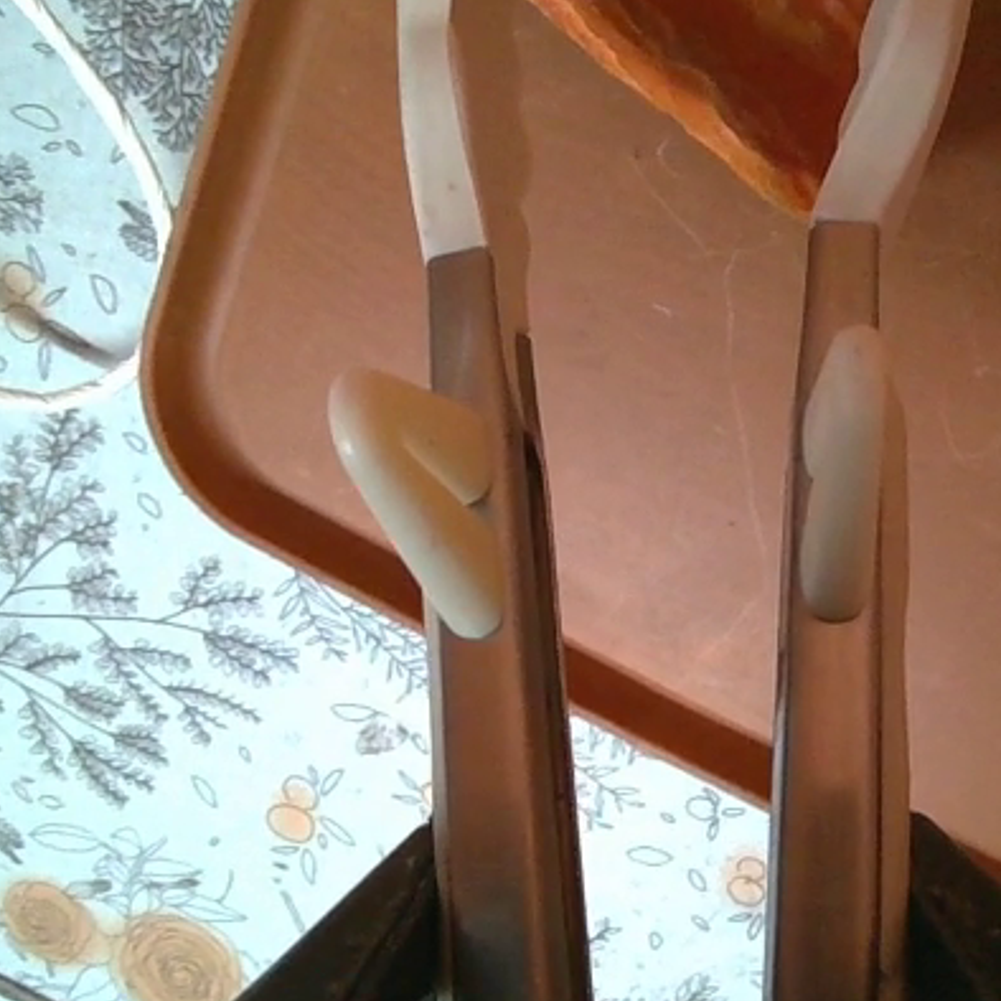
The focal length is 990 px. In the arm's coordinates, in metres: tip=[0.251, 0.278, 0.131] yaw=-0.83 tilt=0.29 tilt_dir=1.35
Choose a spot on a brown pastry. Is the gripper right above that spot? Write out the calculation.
Brown pastry: pixel (727, 16)
Spot straight below the gripper: (669, 866)
Offset right in the picture ≈ -0.001 m
Offset up in the picture ≈ 0.092 m
Picture right, in the arm's axes = (cos(yaw), sin(yaw)) = (cos(-0.83), sin(-0.83)) = (0.675, -0.738)
Picture up, in the arm's axes = (-sin(yaw), cos(yaw)) = (0.738, 0.675)
Move = offset right · picture right + offset up · picture up = -0.001 · (0.675, -0.738) + 0.092 · (0.738, 0.675) = (0.067, 0.063) m
Target = tip + move = (0.251, 0.278) + (0.067, 0.063) = (0.318, 0.341) m
Length of the move = √(0.067² + 0.063²) = 0.092 m
Lined up (within 0.02 m)? 0.092 ≥ 0.02, so no
